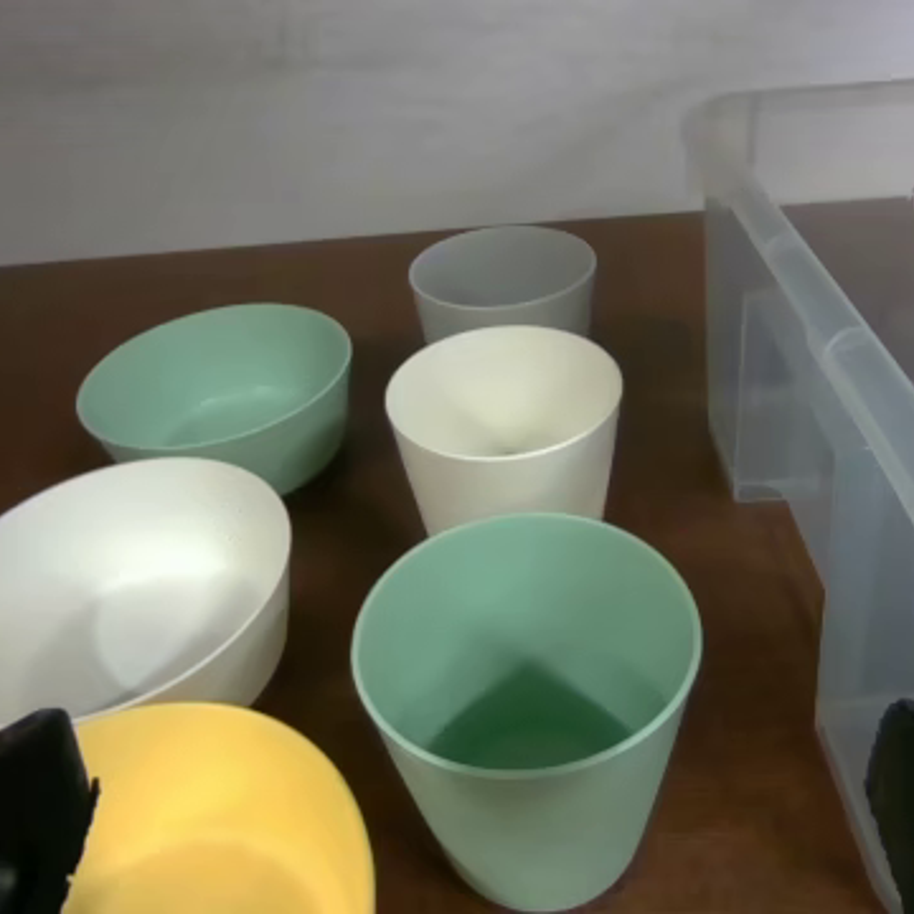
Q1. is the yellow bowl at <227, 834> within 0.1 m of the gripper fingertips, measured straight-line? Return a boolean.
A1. false

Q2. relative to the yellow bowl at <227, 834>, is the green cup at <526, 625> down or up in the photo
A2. up

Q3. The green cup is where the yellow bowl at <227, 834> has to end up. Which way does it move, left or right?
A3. right

